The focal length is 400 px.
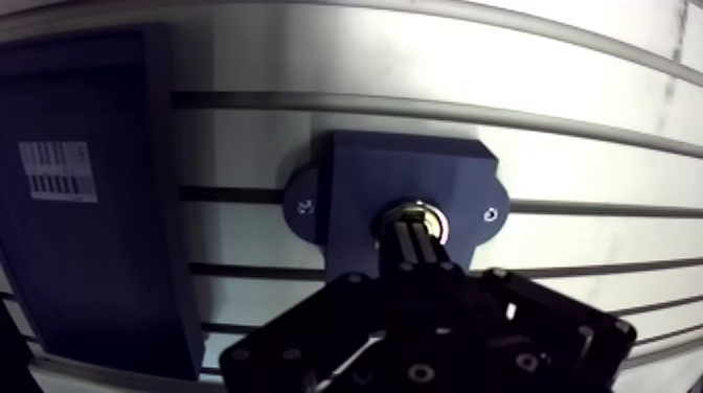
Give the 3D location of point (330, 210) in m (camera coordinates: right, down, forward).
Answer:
(-0.003, 0.004, 0.178)

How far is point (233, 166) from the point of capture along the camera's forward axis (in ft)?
0.632

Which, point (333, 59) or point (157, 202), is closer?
point (333, 59)

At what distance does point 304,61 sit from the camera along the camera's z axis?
0.169 metres

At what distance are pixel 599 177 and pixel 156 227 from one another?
257mm

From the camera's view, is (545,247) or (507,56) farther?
(545,247)

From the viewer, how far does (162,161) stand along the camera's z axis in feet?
0.591

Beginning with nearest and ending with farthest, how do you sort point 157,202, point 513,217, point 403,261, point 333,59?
point 403,261 < point 333,59 < point 157,202 < point 513,217

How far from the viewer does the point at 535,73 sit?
0.174 meters

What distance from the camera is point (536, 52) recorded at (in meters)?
0.169

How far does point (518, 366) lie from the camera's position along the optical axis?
79 millimetres

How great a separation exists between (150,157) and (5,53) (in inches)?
3.58

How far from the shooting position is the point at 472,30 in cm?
16.4

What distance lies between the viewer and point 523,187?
0.205 meters

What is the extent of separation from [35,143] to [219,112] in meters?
0.109

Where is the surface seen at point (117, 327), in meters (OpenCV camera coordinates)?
(-0.150, 0.087, 0.236)

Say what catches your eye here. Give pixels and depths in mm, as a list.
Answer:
- desk (586, 157): 198 mm
- blue housing (356, 188): 174 mm
- bearing (433, 217): 175 mm
- dark box (83, 261): 210 mm

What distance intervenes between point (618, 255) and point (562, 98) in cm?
13.9
